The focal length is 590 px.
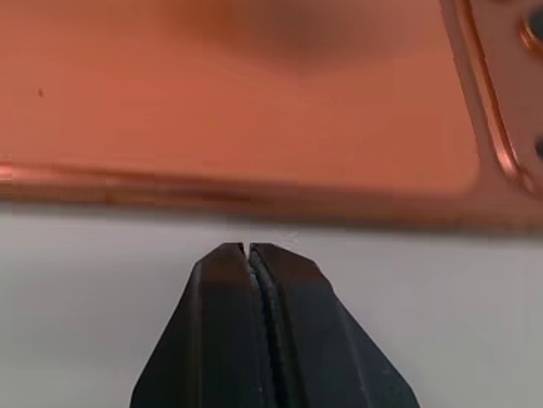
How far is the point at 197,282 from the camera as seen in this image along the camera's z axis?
7.7 centimetres

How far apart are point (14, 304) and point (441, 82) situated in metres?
0.095

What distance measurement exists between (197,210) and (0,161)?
3.5cm

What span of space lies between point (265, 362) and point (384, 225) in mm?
57

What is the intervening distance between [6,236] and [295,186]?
0.051m

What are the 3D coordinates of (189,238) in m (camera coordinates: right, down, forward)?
(-0.014, 0.006, 0.102)

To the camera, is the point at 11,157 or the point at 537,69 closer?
the point at 11,157

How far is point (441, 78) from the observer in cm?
12.9

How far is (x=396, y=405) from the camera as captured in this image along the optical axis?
0.064m

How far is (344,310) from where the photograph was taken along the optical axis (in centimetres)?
7.4

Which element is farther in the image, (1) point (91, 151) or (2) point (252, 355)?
(1) point (91, 151)

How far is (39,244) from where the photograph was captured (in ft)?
0.313

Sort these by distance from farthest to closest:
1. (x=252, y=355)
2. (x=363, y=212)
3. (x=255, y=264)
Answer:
(x=363, y=212) > (x=255, y=264) > (x=252, y=355)

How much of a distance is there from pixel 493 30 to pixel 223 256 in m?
0.091

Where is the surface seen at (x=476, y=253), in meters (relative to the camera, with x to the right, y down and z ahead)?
(0.040, 0.010, 0.122)

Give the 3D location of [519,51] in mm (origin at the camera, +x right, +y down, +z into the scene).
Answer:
(55, -34, 140)

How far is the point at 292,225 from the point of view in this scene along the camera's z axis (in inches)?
4.31

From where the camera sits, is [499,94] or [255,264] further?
[499,94]

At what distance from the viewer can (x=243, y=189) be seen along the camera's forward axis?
102 mm

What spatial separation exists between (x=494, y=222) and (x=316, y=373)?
71mm

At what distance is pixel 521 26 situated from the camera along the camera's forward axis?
0.142 metres

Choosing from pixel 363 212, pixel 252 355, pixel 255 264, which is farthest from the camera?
pixel 363 212

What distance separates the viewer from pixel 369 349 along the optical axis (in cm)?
6.9
